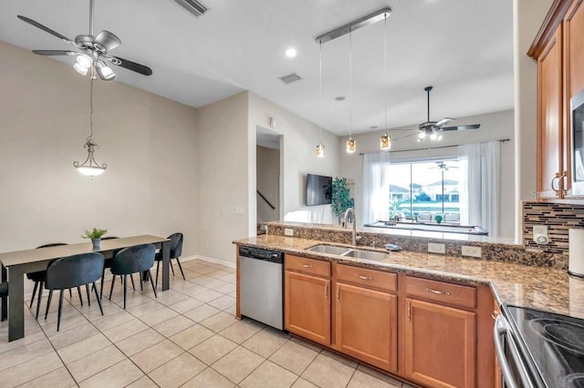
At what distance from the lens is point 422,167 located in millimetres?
6629

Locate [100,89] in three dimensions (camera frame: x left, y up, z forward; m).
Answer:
(3.05, 1.67, 3.89)

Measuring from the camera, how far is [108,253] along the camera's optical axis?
3061 mm

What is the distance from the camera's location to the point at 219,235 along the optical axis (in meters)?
4.92

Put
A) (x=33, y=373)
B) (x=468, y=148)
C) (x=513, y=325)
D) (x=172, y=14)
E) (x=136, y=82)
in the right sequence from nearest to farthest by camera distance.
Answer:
(x=513, y=325), (x=33, y=373), (x=172, y=14), (x=136, y=82), (x=468, y=148)

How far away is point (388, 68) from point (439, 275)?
3.17 m

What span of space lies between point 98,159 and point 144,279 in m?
2.03

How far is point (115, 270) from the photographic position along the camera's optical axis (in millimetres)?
3006

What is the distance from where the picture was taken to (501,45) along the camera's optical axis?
3051 millimetres

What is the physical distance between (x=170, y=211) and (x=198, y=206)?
62cm

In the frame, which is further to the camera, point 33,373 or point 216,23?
point 216,23

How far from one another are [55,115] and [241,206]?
2.97 meters

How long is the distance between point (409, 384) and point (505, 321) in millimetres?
1086

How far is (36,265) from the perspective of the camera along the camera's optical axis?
2492mm

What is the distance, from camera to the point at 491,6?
2.41m

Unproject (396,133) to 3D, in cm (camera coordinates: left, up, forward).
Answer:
(-290, 168, 677)

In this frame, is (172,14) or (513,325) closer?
(513,325)

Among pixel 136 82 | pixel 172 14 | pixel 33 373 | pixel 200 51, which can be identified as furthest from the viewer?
pixel 136 82

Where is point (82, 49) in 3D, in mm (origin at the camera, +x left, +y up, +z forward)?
(1845, 1275, 2148)

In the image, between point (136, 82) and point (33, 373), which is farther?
point (136, 82)

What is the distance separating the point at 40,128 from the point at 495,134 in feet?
27.5

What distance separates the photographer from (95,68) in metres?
2.37

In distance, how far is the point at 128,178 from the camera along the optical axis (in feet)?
13.9
